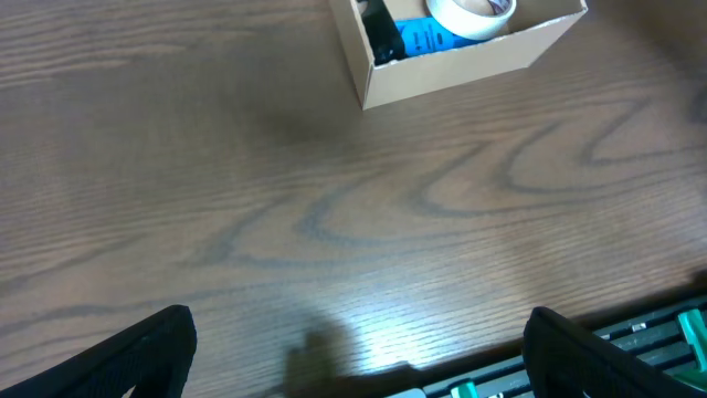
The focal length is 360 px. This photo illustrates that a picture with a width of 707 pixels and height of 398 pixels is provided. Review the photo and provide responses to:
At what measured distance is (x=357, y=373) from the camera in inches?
13.35

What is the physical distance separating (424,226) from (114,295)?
0.306 meters

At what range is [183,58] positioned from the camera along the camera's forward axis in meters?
0.371

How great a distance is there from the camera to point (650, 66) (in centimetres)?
39.5

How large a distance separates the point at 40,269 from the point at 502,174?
462 mm

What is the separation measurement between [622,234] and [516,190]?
120 mm

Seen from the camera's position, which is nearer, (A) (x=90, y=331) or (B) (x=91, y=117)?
(A) (x=90, y=331)

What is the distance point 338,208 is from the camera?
359 millimetres

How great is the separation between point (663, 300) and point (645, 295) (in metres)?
0.019

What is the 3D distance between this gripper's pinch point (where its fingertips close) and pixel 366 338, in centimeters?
26.8

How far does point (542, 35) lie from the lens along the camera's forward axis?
0.304 meters

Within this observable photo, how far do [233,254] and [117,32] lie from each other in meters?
0.264

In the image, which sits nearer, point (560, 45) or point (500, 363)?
point (500, 363)

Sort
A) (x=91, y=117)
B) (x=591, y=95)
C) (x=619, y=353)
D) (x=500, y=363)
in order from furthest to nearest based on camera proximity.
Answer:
(x=591, y=95)
(x=91, y=117)
(x=500, y=363)
(x=619, y=353)

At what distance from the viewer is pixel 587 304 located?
0.357 m

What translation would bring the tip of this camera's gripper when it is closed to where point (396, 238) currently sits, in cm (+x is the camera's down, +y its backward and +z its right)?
(0.5, -26.2, 4.0)

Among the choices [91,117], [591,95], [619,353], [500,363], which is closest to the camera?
[619,353]

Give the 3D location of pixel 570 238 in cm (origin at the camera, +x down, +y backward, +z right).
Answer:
(4.0, -36.5, 22.0)

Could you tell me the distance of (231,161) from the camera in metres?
0.359

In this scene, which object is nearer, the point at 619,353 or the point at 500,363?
the point at 619,353

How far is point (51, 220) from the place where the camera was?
1.127 feet

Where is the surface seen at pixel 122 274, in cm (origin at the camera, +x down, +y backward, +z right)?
(7.2, -34.0, -22.4)

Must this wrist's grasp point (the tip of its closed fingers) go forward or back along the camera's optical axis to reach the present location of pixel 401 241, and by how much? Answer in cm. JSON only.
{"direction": "forward", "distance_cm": 26.2}

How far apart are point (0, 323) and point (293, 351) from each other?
271mm

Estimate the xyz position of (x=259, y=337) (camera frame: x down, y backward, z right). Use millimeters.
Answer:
(131, -340, -92)

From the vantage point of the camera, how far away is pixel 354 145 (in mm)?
367

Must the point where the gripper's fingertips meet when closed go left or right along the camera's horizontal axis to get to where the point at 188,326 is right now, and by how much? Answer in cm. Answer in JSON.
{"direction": "left", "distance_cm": 4.3}
